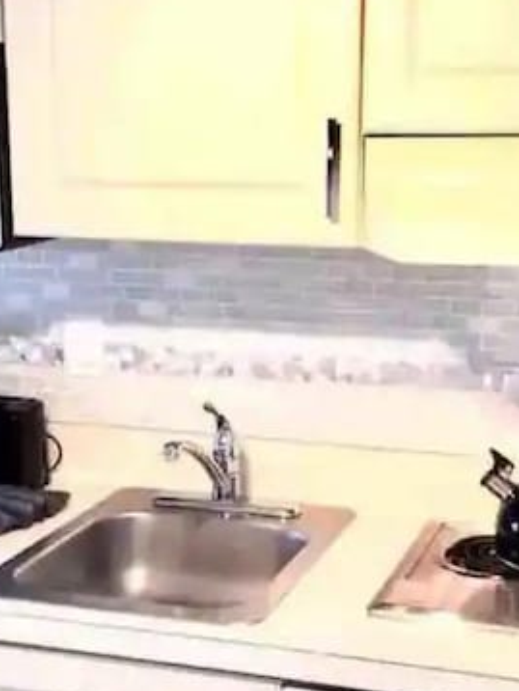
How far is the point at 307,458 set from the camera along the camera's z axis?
90.8 inches

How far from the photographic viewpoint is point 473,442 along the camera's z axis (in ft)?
7.32

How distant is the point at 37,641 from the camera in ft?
6.00

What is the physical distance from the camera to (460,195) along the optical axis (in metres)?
1.87

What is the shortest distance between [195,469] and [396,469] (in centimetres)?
35

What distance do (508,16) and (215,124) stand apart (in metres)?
0.42

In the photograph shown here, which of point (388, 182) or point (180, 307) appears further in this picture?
point (180, 307)

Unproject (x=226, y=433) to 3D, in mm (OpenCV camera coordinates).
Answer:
(-53, 142, 2274)

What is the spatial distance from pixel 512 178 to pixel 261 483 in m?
0.73

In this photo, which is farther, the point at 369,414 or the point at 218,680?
the point at 369,414

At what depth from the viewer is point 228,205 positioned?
6.56 feet

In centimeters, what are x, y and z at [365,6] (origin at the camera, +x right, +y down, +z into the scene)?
(14, -44, 189)

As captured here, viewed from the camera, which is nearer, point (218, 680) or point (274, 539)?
point (218, 680)

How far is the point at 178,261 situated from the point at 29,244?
254 mm

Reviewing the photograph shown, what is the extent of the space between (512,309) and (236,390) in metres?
0.48

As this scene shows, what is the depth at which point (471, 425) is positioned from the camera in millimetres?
2226

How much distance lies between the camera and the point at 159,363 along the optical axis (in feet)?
7.86

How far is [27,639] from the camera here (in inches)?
72.2

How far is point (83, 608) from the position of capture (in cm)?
183

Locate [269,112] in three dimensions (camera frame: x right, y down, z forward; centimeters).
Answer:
(1, -32, 195)

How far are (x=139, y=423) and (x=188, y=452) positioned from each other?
0.14 m
